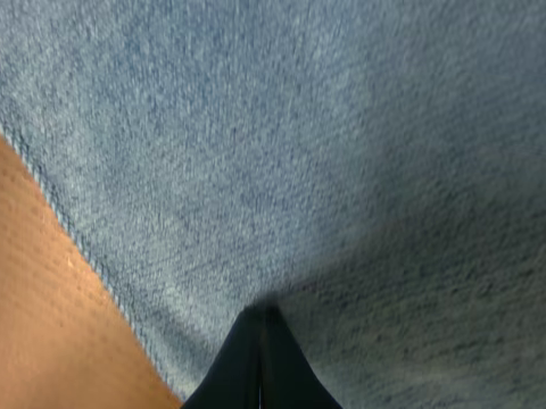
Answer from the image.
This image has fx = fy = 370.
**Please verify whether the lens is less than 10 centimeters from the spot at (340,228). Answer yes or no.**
yes

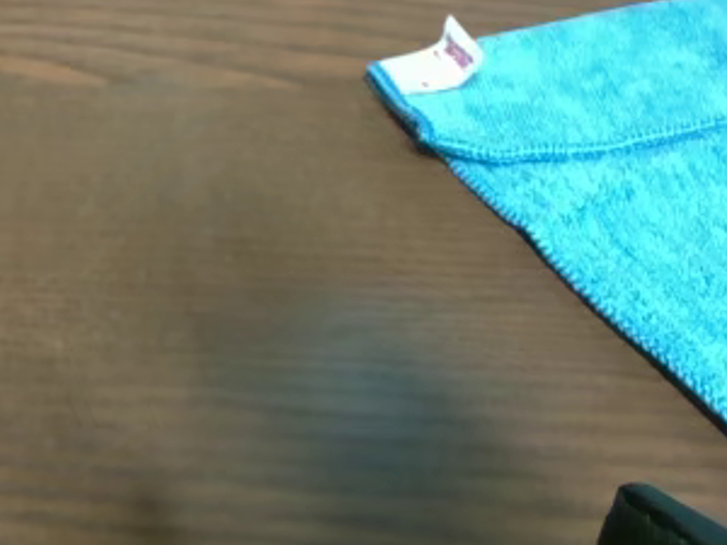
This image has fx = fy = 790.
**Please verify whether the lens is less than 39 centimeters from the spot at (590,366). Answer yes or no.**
yes

